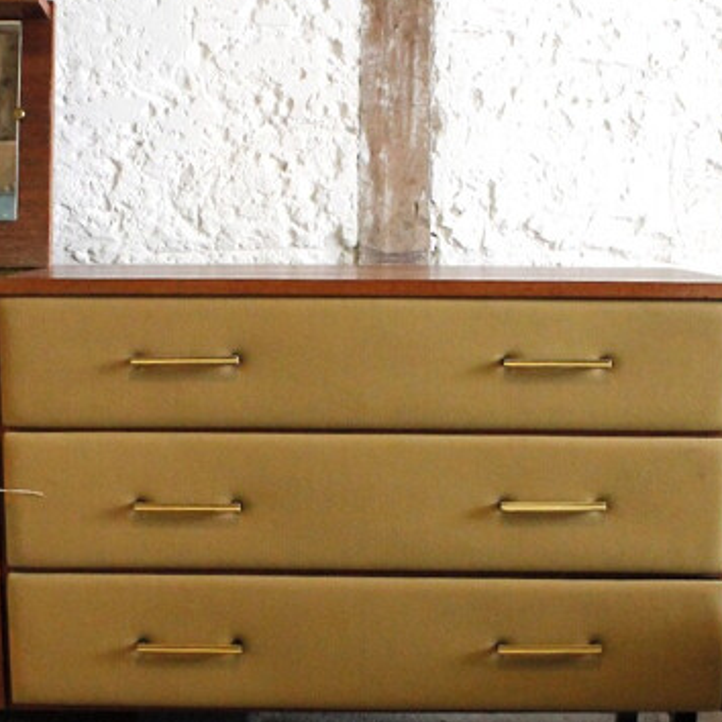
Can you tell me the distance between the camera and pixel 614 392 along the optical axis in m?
2.17

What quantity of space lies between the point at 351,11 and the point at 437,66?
21 centimetres

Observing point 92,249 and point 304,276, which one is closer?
point 304,276

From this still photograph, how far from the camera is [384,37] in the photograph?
2.83 m

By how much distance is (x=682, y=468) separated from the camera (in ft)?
7.13

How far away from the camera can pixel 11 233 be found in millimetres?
2646

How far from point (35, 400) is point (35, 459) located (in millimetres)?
97

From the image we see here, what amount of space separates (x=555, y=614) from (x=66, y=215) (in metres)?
1.38

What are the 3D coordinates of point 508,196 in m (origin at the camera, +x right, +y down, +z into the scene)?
(0.31, -0.34, 2.85)

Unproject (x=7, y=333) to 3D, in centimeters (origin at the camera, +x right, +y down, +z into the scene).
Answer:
(-57, -4, 217)

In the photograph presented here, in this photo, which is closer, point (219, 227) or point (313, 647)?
point (313, 647)

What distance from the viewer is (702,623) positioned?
2.20m

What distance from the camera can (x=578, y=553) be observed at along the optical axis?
2.19 m

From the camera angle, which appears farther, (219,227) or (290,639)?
(219,227)

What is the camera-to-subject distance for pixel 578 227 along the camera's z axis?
2.86 metres

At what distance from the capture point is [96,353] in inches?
85.4

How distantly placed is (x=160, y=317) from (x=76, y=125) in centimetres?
87

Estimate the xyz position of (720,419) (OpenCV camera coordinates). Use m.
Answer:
(0.58, 0.09, 2.17)

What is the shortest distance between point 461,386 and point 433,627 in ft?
1.33

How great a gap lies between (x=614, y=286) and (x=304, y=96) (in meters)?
0.97

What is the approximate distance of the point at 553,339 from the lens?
2166mm
